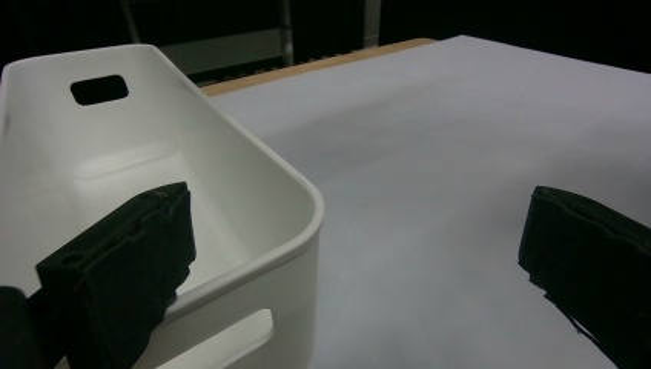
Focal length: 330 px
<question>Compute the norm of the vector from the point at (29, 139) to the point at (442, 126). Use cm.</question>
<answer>The distance is about 34.9 cm.</answer>
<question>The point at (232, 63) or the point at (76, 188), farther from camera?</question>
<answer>Farther: the point at (232, 63)</answer>
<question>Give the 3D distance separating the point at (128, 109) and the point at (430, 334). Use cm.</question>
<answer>It comes to 29.8 cm.</answer>
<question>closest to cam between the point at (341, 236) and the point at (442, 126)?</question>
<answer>The point at (341, 236) is in front.</answer>
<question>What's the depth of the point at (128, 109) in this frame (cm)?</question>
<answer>Estimated at 29.4 cm.</answer>
